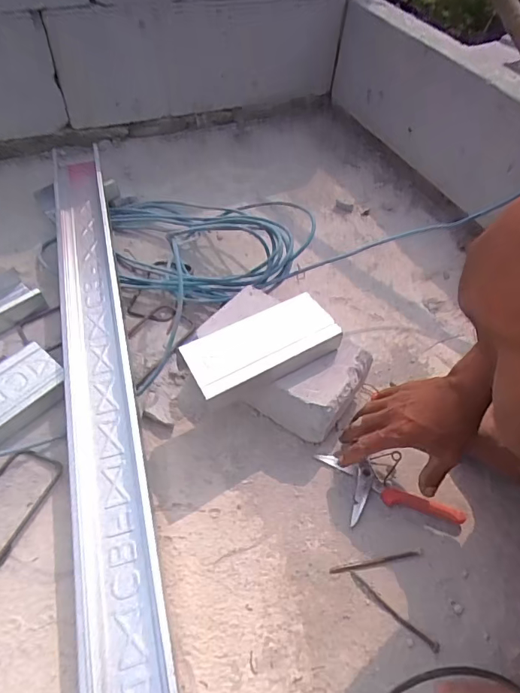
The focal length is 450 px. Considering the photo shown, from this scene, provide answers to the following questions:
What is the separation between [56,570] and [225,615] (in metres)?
0.176

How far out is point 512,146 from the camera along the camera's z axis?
727 mm

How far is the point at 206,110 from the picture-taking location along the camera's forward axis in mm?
1001

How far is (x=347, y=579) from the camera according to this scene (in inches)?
18.36

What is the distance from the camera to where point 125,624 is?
0.418 meters

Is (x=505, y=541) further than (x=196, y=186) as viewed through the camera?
No

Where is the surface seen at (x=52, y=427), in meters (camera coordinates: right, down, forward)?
(-0.249, 0.097, 0.544)

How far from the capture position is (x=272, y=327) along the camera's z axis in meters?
0.528

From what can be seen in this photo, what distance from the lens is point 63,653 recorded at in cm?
41.4

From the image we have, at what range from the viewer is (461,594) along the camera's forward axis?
46.8 centimetres

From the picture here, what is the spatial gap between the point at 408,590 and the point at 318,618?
98 millimetres

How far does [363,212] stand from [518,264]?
68.5cm

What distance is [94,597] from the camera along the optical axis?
0.428 m

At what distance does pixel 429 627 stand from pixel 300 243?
1.889 ft

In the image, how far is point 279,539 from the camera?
0.488 meters

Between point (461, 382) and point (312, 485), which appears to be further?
point (312, 485)

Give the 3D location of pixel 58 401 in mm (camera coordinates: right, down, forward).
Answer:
(-245, 67, 554)

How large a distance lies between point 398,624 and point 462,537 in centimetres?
12.1

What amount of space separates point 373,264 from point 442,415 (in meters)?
0.387

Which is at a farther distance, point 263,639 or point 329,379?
point 329,379

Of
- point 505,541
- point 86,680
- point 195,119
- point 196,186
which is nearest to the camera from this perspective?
point 86,680

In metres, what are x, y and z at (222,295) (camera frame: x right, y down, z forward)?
(-0.056, -0.076, 0.669)

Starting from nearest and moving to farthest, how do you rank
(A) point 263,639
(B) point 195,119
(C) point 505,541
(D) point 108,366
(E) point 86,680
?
(E) point 86,680, (A) point 263,639, (C) point 505,541, (D) point 108,366, (B) point 195,119
